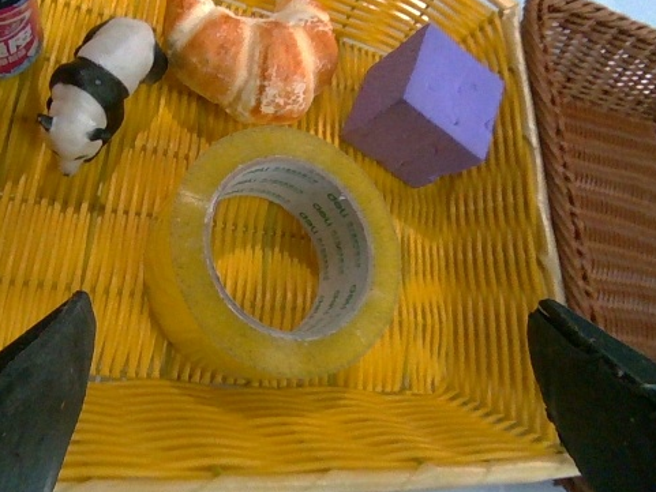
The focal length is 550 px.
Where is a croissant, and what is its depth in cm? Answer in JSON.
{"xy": [252, 57], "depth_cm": 26.5}
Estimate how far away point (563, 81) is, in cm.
42.0
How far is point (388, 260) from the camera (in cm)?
24.8
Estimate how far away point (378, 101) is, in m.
0.301
